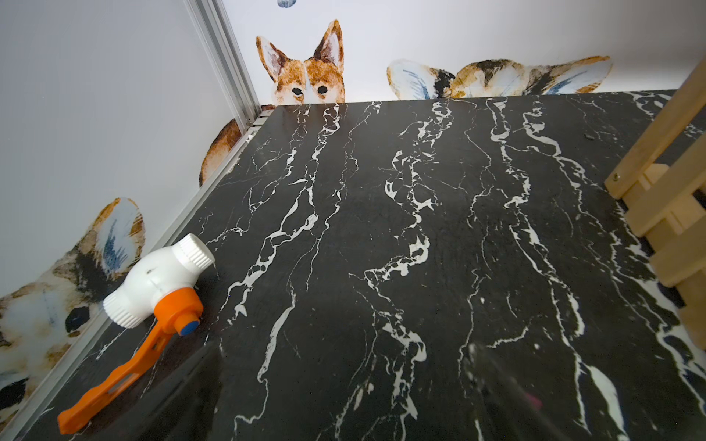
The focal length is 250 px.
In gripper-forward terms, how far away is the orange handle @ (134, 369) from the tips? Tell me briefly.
1.5 in more.
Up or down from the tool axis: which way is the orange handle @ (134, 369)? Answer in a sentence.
Move down.
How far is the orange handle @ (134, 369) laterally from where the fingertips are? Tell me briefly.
Maybe 5.4 in to the left.
